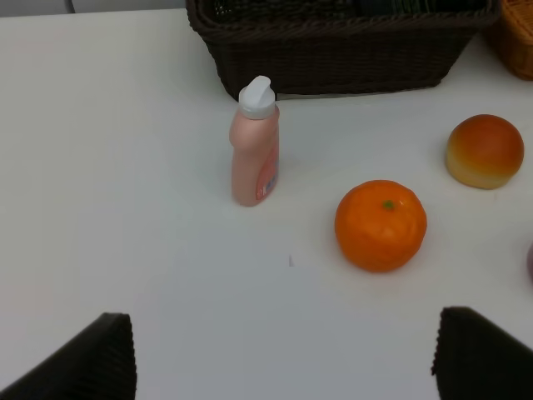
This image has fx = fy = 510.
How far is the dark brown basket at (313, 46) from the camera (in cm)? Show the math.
Physical span ~ 24.8 cm
Edge pixels: (208, 49), (462, 49)
Apparent span = 462 - 208 = 254 px
Distance from the camera = focal length * physical span / apparent span = 510 * 24.8 / 254 = 49.8 cm
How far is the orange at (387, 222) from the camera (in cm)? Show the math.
Physical span ~ 7.2 cm
Edge pixels: (340, 246), (422, 205)
Apparent span = sqrt((422 - 340)**2 + (246 - 205)**2) = 92 px
Distance from the camera = focal length * physical span / apparent span = 510 * 7.2 / 92 = 39.9 cm
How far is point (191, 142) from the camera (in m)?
0.49
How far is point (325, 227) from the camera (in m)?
0.44
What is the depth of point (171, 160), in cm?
48.2
